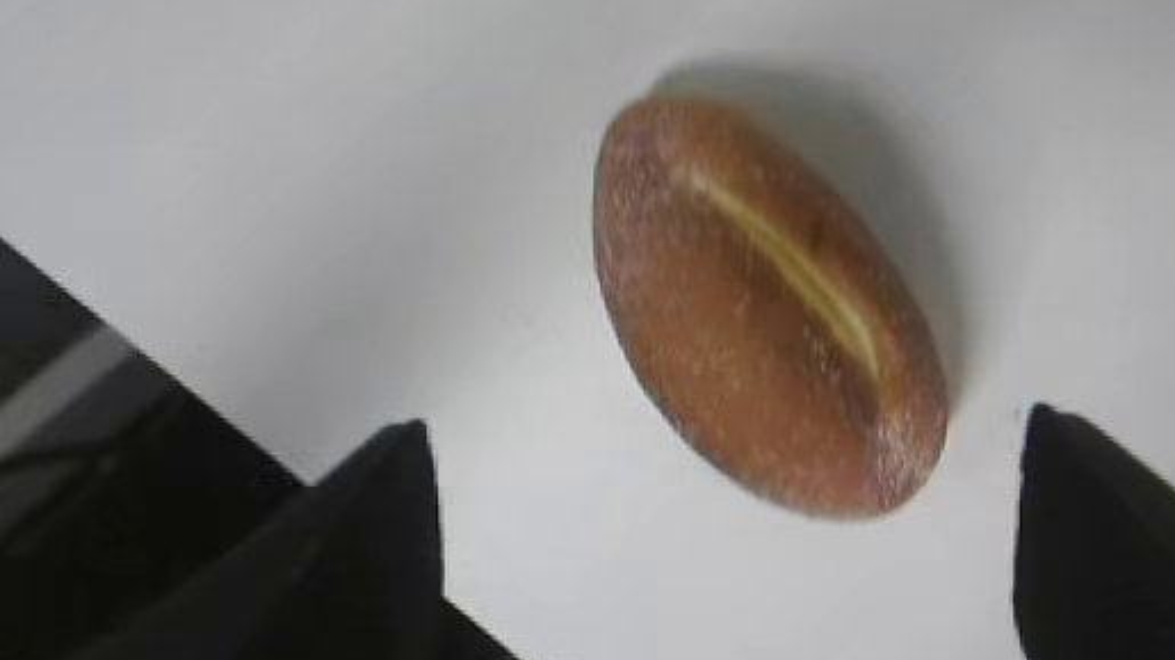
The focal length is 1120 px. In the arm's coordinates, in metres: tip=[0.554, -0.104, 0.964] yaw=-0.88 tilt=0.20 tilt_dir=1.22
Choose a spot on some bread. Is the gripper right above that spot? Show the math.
Bread: pixel (770, 307)
Where the gripper would land: (772, 240)
Offset right in the image ≈ 0.000 m
Offset up in the image ≈ -0.014 m
Image right, in the arm's axes = (cos(yaw), sin(yaw)) = (cos(-0.88), sin(-0.88)) = (0.637, -0.771)
Image up, in the arm's axes = (-sin(yaw), cos(yaw)) = (0.771, 0.637)
Move = offset right × image right + offset up × image up = 0.000 × (0.637, -0.771) + (-0.014) × (0.771, 0.637) = (-0.011, -0.009) m
Goal = tip + move = (0.554, -0.104) + (-0.011, -0.009) = (0.543, -0.113) m
Length of the move = √((-0.011)² + (-0.009)²) = 0.014 m
Lined up (within 0.02 m)? 0.014 < 0.02, so yes
